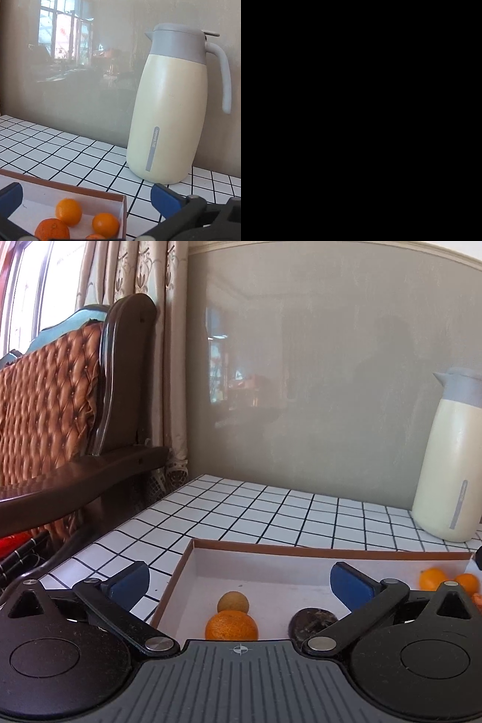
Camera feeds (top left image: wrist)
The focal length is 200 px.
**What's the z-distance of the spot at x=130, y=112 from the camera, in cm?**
48.6 cm

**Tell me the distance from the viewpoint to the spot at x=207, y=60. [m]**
0.397 m

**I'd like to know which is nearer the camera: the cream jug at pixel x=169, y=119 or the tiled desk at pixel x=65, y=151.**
The cream jug

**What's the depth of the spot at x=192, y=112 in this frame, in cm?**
31.2 cm

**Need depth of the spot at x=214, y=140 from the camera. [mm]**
433 mm

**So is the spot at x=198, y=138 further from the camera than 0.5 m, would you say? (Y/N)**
N

